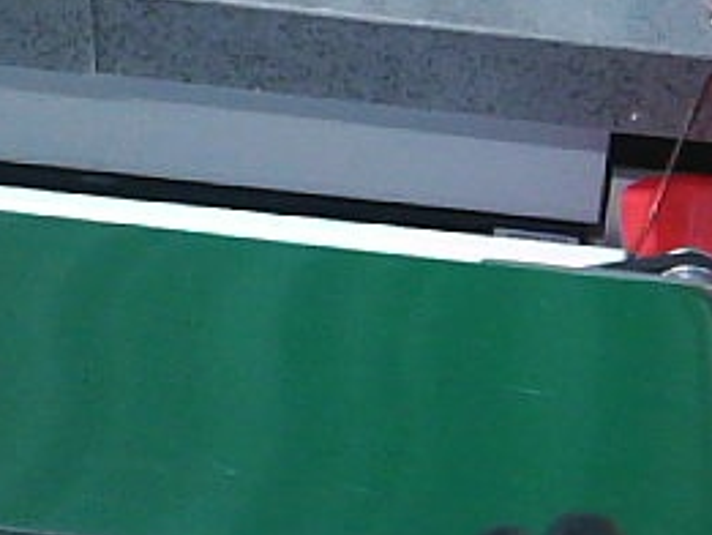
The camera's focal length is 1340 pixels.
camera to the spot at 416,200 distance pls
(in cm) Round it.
About 61 centimetres
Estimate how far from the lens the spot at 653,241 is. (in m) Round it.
About 0.55 metres
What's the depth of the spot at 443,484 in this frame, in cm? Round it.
About 32 centimetres
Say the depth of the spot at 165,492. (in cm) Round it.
About 31 centimetres
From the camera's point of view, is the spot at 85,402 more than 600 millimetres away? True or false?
False
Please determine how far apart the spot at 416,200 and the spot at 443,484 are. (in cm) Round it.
About 31 centimetres
